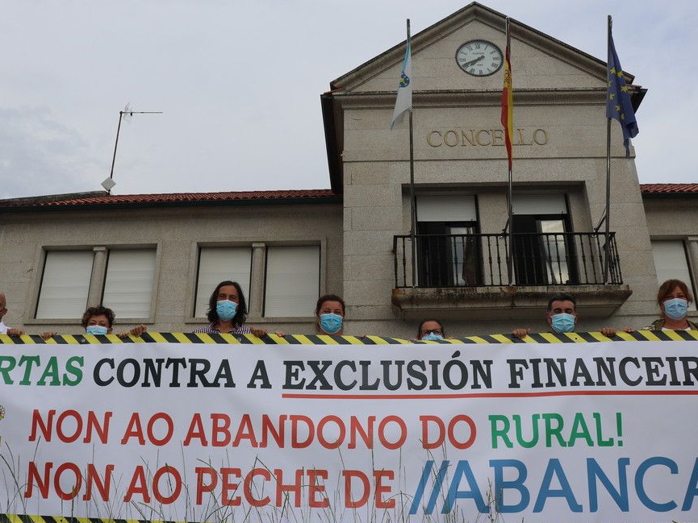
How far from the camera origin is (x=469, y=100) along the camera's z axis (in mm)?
14335

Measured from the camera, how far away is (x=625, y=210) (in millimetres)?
13272

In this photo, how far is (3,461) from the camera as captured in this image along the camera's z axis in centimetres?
496

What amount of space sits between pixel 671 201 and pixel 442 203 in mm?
5072

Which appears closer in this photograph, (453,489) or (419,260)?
(453,489)

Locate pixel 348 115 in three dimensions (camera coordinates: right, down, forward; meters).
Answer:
(-0.02, -3.18, 14.31)

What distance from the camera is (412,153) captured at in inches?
503

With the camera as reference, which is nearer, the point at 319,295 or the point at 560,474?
the point at 560,474

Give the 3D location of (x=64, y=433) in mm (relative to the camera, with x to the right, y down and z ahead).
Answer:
(-2195, 1334, 5052)

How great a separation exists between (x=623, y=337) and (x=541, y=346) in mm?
672

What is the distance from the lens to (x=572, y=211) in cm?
1379

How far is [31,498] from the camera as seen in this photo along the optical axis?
4833 mm

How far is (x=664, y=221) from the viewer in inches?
571

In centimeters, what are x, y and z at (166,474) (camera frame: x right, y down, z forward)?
(-136, 159, 490)

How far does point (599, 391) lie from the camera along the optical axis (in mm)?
5063

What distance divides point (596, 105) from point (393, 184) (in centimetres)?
481

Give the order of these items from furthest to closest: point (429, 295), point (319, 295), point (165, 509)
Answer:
point (319, 295), point (429, 295), point (165, 509)

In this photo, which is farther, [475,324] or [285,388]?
[475,324]

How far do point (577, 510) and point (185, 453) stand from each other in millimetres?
2885

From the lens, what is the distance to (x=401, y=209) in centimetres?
1346

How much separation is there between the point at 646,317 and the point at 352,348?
8991mm

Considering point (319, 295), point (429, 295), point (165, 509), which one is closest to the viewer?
point (165, 509)

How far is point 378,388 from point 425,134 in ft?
32.1
